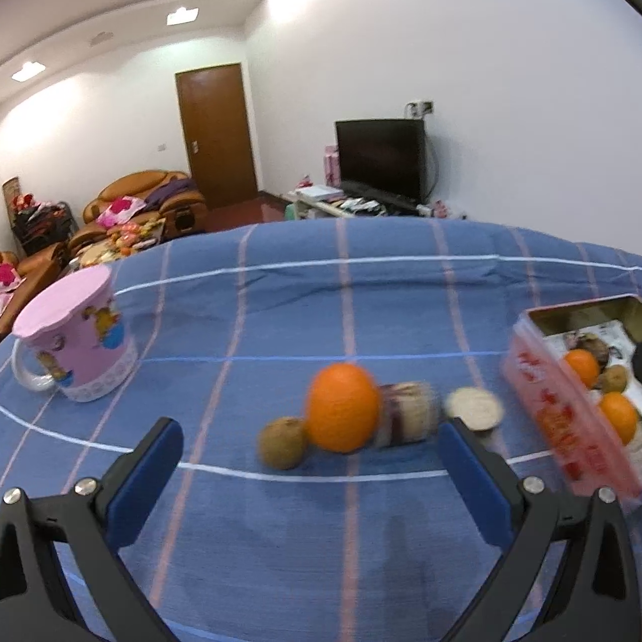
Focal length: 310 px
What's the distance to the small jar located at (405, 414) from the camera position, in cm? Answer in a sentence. Looking through the camera, the small jar located at (405, 414) is about 14.4 cm away.
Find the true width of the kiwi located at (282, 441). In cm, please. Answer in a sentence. The real-world width of the kiwi located at (282, 441) is close to 2.6 cm.
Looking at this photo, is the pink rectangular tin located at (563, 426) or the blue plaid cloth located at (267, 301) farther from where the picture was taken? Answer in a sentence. For the pink rectangular tin located at (563, 426) versus the blue plaid cloth located at (267, 301), the deeper object is the blue plaid cloth.
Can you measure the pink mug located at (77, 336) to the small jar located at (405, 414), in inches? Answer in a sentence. The Euclidean distance from the pink mug located at (77, 336) to the small jar located at (405, 414) measures 8.7 in.
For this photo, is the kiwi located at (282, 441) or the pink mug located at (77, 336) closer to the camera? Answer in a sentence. In the depth comparison of the kiwi located at (282, 441) and the pink mug located at (77, 336), the closer one is the kiwi.
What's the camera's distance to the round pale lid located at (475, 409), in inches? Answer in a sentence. The round pale lid located at (475, 409) appears at a camera distance of 5.5 in.
